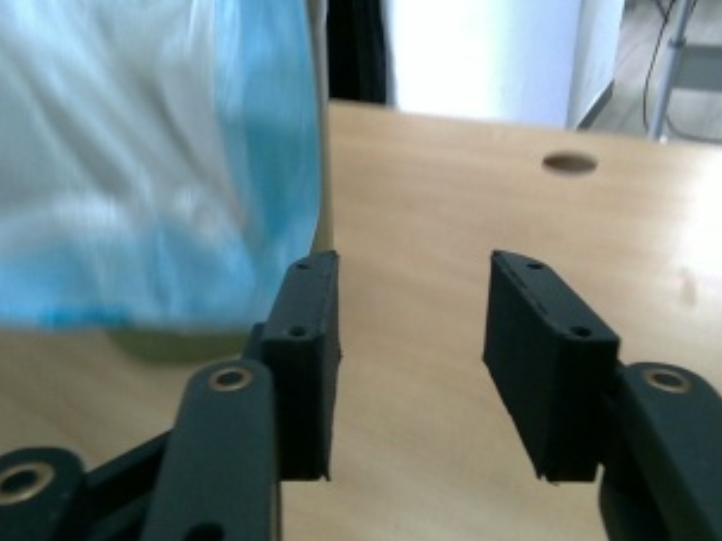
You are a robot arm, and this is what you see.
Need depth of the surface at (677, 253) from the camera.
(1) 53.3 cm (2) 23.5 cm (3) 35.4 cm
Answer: (3) 35.4 cm
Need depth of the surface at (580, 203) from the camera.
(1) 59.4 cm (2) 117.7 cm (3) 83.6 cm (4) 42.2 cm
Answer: (4) 42.2 cm
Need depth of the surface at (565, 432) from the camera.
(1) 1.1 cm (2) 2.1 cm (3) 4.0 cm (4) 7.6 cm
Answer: (4) 7.6 cm
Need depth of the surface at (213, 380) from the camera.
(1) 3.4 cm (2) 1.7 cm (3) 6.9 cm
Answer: (3) 6.9 cm
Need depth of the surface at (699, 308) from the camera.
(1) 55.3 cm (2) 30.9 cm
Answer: (2) 30.9 cm
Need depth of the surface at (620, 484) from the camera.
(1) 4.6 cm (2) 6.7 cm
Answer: (2) 6.7 cm
